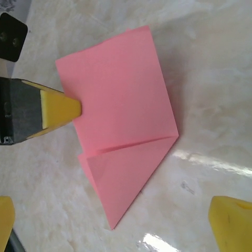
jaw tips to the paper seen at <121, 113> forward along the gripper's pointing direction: 11 centimeters
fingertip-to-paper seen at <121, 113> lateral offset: Right: 1 centimeter
